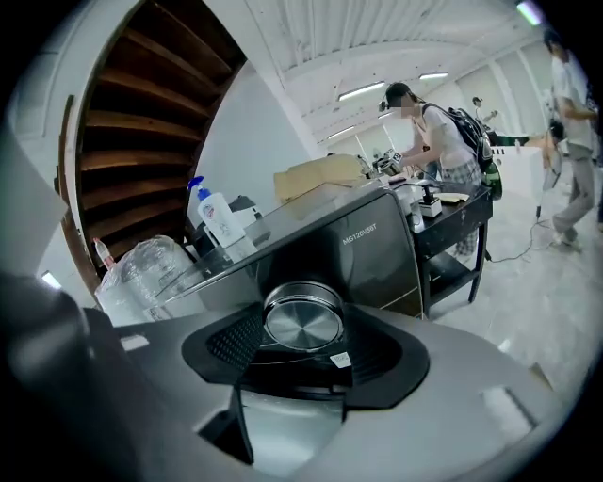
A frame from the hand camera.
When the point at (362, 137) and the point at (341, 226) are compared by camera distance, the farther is the point at (362, 137).
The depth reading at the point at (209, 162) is 1.38 metres.
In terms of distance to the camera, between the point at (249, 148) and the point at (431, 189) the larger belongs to the point at (249, 148).
